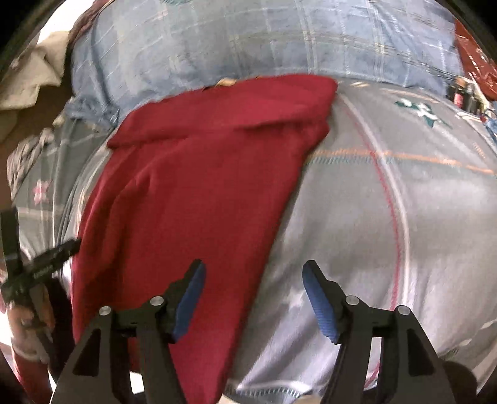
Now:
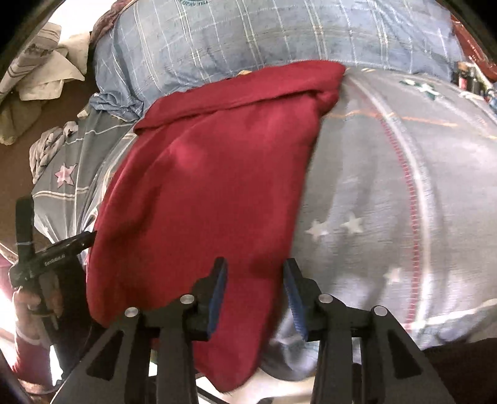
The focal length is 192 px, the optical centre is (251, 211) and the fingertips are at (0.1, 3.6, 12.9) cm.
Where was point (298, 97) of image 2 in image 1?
[285, 126]
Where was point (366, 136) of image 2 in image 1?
[357, 184]
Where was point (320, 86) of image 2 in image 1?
[309, 115]
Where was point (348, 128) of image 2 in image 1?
[337, 170]
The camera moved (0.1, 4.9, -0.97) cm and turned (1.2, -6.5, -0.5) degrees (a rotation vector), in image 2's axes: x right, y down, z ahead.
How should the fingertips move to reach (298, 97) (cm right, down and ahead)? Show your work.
In image 1: (285, 126)
Lens distortion: too large to triangulate
Depth by eye ≈ 18.2 cm
Right of the camera ≈ 5.3 cm
Down from the camera ≈ -12.7 cm
Offset = (right, down, depth) − fingertips = (5.3, -12.7, 18.2) − (0.1, 3.6, 12.9) = (5.2, -16.3, 5.3) cm
Between the fingers? no
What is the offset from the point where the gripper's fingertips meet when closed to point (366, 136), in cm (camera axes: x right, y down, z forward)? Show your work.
In image 1: (357, 184)
Lens distortion: too large to triangulate
Depth by eye ≈ 14.4 cm
Right of the camera ≈ 10.7 cm
Down from the camera ≈ -6.9 cm
Offset = (right, down, depth) − fingertips = (10.7, -6.9, 14.4) − (0.1, 3.6, 12.9) = (10.6, -10.5, 1.5) cm
Between the fingers? no
